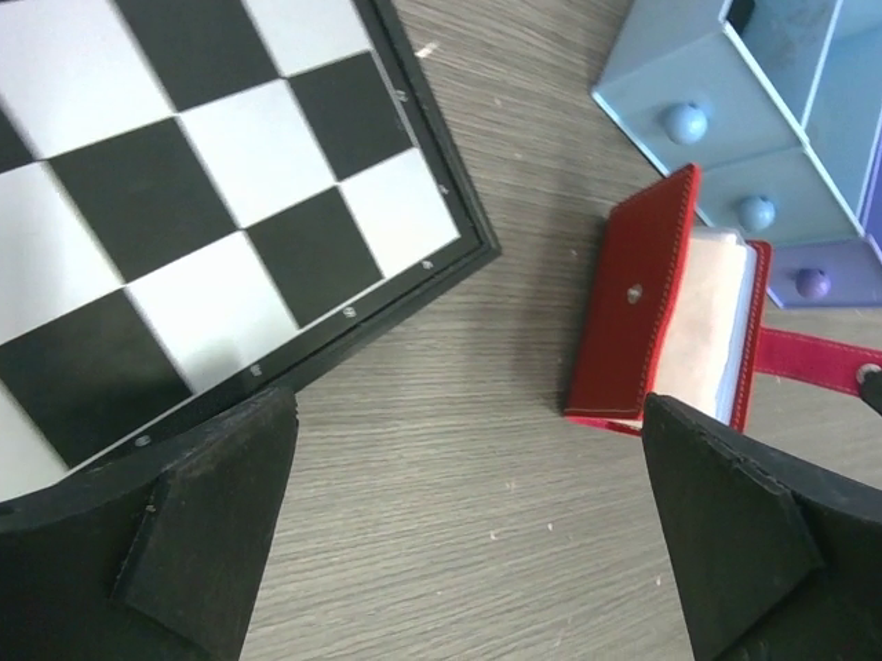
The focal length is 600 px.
To slide the red card holder at (x=651, y=219) toward the centre of the photo, which side of it should you push on, left or right? -> right
With x increasing rightward, is the step dx from the image centre to the red card holder at (x=651, y=219) positive? -> yes
